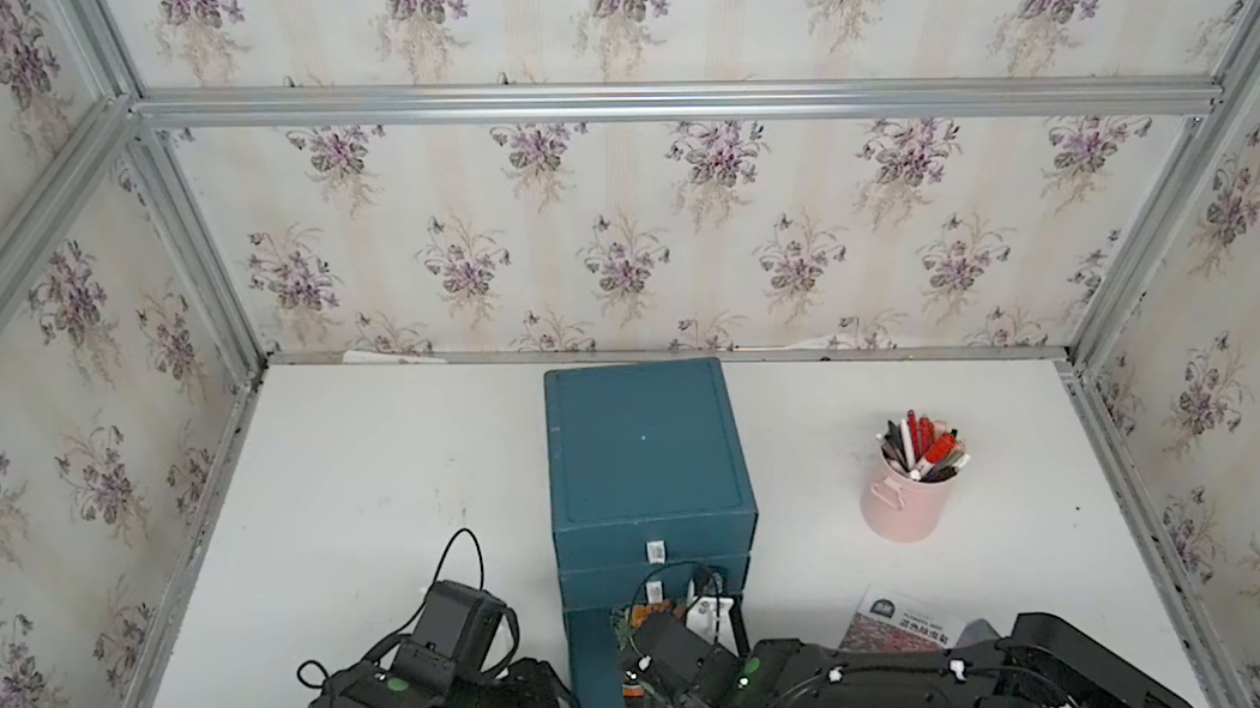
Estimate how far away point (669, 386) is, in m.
0.889
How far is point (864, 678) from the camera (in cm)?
57.9
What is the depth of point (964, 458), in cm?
95.2
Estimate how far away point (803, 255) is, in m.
1.162
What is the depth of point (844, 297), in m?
1.208
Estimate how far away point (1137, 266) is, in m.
1.136
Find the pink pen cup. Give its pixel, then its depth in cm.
(903, 508), 97.3 cm
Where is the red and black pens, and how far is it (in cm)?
(912, 443), 100.1 cm
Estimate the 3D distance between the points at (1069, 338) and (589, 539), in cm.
84.4
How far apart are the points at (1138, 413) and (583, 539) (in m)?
0.818
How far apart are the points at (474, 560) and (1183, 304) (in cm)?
90.0
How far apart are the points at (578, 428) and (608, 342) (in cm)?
41.6
